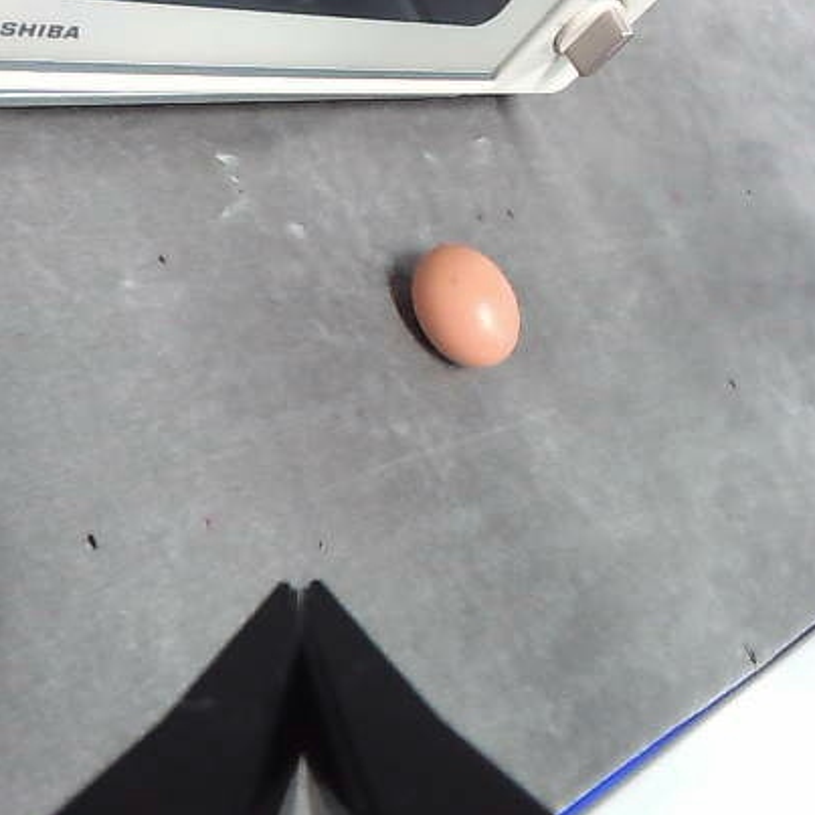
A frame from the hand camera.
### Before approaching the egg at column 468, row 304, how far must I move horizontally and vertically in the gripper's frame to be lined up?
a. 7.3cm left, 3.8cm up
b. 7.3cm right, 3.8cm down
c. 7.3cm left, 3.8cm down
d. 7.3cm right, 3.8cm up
b

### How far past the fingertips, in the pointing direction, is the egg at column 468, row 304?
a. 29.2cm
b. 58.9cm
a

